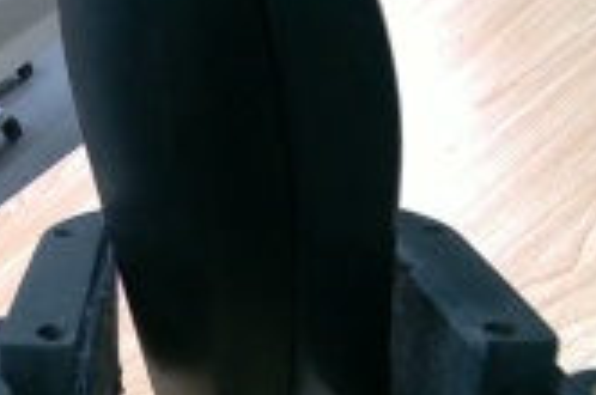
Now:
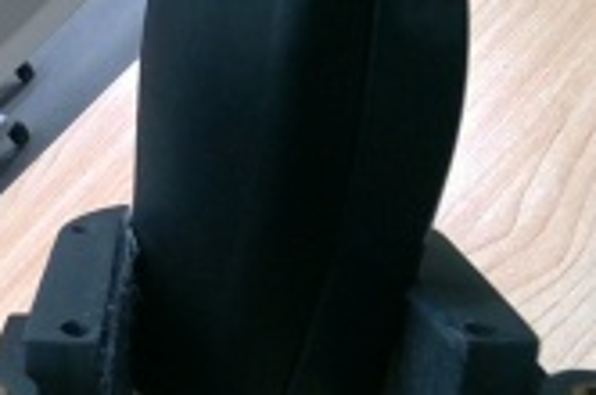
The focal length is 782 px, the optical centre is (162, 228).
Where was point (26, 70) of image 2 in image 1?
[27, 68]
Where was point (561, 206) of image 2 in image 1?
out of view
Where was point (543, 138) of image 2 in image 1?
out of view
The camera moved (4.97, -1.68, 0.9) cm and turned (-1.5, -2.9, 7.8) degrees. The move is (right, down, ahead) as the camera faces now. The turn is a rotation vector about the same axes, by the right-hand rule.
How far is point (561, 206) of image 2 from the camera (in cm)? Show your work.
Same point in image 1: out of view, so can't triangulate
Estimated depth ≈ 29.5 cm
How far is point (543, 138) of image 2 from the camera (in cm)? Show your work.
Same point in image 1: out of view, so can't triangulate
Estimated depth ≈ 32.1 cm
